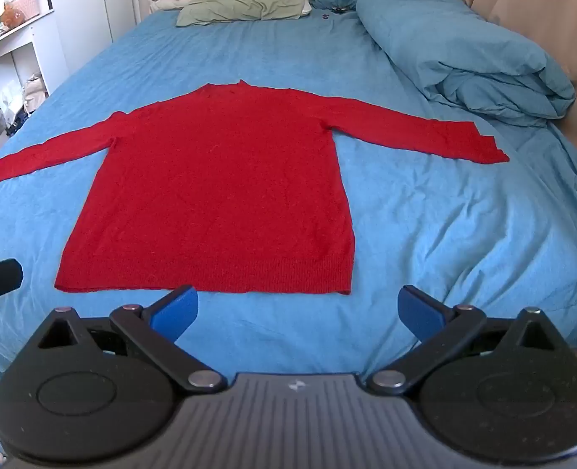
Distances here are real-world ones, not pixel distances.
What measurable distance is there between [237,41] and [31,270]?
110.7 cm

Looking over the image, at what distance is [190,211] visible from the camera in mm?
468

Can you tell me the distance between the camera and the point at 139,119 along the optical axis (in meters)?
0.670

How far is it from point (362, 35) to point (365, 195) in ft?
3.095

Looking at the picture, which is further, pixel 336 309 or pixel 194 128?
pixel 194 128

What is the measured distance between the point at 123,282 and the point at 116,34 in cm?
176.4

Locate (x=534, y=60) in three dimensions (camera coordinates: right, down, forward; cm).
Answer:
(65.3, -45.7, 53.6)

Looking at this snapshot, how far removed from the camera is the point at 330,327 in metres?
0.355

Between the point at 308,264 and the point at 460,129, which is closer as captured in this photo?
the point at 308,264

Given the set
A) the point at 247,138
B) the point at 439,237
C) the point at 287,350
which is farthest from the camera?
the point at 247,138

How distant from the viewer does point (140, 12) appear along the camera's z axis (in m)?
1.491

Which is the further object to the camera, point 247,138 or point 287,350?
point 247,138

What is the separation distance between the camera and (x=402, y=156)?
1.876 ft

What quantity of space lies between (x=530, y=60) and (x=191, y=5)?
161.1cm

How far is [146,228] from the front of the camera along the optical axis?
1.454 feet

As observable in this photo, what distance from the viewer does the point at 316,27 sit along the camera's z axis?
1154mm

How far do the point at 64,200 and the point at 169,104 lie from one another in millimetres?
372

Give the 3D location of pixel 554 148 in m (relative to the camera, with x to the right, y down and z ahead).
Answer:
(0.729, -0.227, 0.601)

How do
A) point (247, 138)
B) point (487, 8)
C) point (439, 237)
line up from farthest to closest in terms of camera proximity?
point (487, 8) → point (247, 138) → point (439, 237)

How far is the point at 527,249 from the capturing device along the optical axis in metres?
0.413

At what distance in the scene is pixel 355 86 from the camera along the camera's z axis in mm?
788

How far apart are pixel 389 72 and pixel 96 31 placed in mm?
1493

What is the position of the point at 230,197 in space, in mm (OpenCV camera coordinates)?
(-92, -58, 489)
